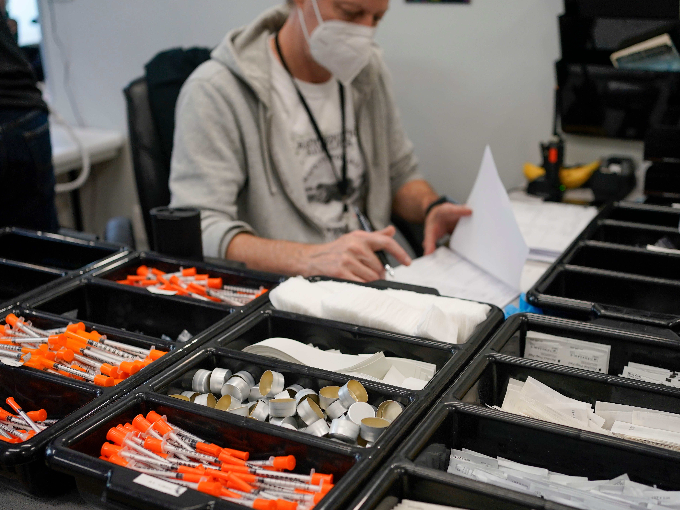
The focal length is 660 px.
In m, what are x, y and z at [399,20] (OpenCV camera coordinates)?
(0.22, -0.86, 2.38)

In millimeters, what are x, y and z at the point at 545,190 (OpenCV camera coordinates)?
(603, -189, 1907)

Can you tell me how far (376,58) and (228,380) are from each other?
54.3 inches

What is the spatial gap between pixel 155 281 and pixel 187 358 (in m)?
0.33

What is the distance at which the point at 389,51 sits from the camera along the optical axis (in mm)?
2450

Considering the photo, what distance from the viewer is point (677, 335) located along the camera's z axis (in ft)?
2.87

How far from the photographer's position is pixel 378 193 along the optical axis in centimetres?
200

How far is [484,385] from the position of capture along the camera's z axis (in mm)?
834

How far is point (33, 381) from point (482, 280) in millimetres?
829

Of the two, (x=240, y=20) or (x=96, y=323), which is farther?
(x=240, y=20)

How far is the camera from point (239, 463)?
0.73m

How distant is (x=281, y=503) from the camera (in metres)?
0.65

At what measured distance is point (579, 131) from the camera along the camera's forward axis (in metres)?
2.09

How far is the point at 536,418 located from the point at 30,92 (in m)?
1.69

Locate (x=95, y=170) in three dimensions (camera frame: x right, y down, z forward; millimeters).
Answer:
(-1188, -412, 3243)

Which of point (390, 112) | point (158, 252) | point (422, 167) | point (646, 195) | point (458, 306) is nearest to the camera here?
point (458, 306)

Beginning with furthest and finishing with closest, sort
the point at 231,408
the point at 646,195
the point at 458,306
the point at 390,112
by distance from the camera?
the point at 390,112 > the point at 646,195 > the point at 458,306 > the point at 231,408

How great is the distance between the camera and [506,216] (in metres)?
1.28

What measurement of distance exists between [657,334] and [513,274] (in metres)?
0.40

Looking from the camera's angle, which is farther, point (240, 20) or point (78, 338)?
point (240, 20)

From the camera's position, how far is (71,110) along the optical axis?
10.7 ft

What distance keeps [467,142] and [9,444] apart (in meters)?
2.00
